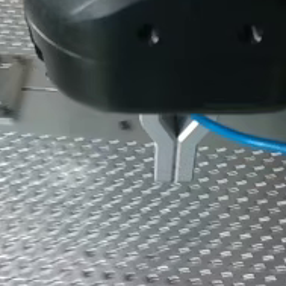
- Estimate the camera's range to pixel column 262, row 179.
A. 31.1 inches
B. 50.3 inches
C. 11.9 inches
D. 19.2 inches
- D.
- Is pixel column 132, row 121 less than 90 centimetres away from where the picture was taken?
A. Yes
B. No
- A.
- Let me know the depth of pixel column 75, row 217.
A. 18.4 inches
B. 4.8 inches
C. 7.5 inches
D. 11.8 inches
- A.
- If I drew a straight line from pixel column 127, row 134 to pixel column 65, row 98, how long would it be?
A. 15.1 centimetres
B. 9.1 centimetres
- B.
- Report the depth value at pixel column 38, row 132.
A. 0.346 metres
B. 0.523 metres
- B.
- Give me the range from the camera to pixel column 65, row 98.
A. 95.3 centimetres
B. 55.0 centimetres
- B.
